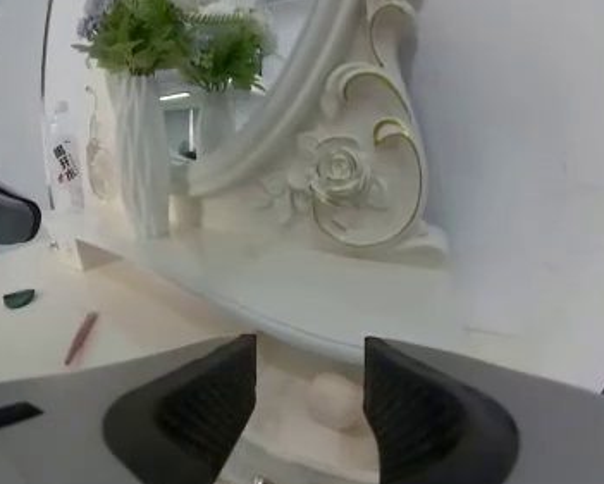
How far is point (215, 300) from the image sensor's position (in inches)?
8.60

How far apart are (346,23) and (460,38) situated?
0.370 feet

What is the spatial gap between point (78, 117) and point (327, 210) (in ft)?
1.818

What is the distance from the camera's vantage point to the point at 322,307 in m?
0.210

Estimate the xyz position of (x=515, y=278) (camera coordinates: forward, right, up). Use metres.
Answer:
(0.233, 0.230, -0.045)

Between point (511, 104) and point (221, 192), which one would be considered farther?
point (221, 192)

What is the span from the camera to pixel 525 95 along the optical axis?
0.174 metres

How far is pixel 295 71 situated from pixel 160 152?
0.199 metres

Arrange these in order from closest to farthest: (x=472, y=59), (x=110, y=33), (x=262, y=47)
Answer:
(x=472, y=59)
(x=110, y=33)
(x=262, y=47)

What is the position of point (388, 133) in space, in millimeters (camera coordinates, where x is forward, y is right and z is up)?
(225, 82, 102)

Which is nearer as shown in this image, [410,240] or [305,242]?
[410,240]

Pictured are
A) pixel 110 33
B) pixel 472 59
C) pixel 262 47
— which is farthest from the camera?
pixel 262 47

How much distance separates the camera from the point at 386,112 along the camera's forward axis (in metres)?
0.221

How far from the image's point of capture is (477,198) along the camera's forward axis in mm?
225

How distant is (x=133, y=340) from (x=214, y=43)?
41.8 cm

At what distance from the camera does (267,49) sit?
13.73 inches

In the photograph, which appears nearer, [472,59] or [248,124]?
[472,59]

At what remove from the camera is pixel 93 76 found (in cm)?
38.5

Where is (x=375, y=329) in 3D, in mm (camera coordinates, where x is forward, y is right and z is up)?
(183, 53, -65)

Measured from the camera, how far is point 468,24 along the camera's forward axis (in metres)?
0.170

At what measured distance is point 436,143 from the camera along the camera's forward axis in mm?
221

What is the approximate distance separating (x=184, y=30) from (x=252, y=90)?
17.0 centimetres

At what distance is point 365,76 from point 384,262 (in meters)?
0.191
